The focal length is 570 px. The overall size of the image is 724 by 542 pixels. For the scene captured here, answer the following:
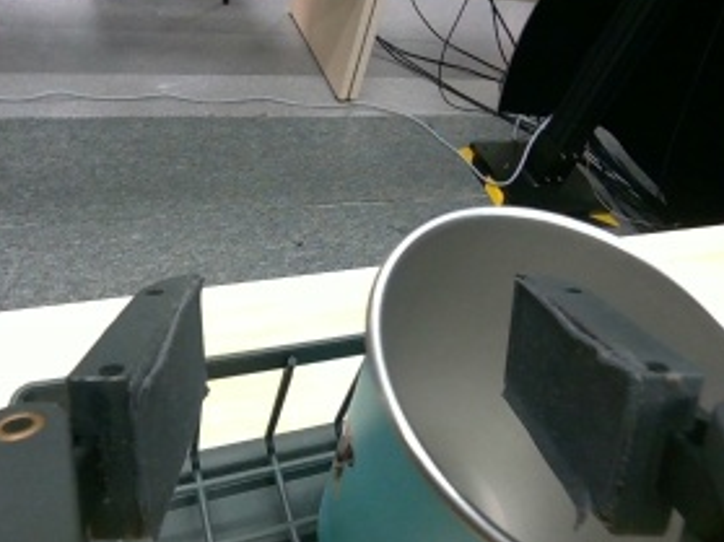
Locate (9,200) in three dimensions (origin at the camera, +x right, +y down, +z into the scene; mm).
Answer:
(-725, -144, 1095)

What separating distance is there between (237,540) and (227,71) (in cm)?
162.2

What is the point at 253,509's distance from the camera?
0.19m

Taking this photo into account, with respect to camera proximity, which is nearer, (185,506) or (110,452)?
(110,452)

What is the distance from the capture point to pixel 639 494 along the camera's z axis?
7.5cm

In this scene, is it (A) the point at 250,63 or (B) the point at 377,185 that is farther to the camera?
(A) the point at 250,63

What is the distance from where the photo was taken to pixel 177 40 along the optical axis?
1.67 m

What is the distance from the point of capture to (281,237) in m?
1.23

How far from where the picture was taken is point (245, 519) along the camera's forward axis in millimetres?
190

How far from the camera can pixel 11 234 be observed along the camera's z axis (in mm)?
1043

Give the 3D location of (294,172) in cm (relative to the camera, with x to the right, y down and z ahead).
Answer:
(-16.8, -24.3, 138.1)

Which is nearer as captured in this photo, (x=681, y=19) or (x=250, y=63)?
(x=681, y=19)

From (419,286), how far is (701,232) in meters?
0.40

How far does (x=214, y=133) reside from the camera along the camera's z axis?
1.41m

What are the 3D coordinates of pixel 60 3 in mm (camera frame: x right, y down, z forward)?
(-921, -819, 1643)

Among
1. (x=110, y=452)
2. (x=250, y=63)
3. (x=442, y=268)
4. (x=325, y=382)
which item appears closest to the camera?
(x=110, y=452)

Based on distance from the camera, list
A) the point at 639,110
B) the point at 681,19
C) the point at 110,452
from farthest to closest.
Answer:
the point at 639,110
the point at 681,19
the point at 110,452

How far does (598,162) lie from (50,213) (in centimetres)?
137.6

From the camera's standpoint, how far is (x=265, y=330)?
287mm

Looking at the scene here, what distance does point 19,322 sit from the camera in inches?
9.98

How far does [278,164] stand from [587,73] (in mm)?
754

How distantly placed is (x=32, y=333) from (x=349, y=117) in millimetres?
1431

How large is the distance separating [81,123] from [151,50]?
1.343 ft
